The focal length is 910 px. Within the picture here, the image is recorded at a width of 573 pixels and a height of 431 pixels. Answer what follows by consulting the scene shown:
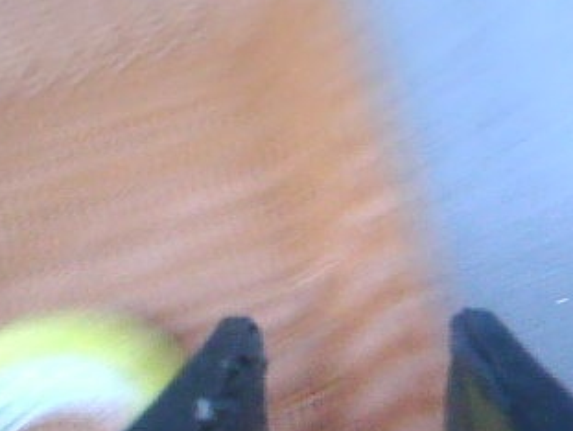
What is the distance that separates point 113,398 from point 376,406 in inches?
3.75

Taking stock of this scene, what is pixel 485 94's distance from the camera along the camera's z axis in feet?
1.367

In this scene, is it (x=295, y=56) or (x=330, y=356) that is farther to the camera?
(x=295, y=56)

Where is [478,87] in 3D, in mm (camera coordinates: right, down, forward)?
(90, -60, 418)

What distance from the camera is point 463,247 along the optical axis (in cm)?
38.8

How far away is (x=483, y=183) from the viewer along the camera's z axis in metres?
0.399

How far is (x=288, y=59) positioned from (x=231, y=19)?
0.131ft

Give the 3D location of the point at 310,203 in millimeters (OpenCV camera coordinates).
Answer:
(10, -5, 386)

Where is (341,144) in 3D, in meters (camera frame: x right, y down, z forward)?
(0.022, -0.028, 0.361)

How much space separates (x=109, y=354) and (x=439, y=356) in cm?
11.2

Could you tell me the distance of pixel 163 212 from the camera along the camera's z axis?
395 millimetres

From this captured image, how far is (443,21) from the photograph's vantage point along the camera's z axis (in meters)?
0.435

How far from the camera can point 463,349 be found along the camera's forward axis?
10.2 cm

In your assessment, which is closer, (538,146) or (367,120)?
(367,120)

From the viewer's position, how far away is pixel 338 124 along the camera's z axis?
364 mm

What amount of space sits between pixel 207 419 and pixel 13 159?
1.128 feet

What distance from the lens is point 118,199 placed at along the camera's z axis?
0.398 m

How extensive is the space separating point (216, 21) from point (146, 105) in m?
0.052

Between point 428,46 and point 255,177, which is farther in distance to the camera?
point 428,46

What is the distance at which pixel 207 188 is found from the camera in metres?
0.398

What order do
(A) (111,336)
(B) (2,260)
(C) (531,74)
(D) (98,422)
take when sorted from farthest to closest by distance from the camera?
(C) (531,74) → (B) (2,260) → (D) (98,422) → (A) (111,336)

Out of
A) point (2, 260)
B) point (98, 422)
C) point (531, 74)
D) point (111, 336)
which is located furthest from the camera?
point (531, 74)

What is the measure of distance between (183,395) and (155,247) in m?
0.301
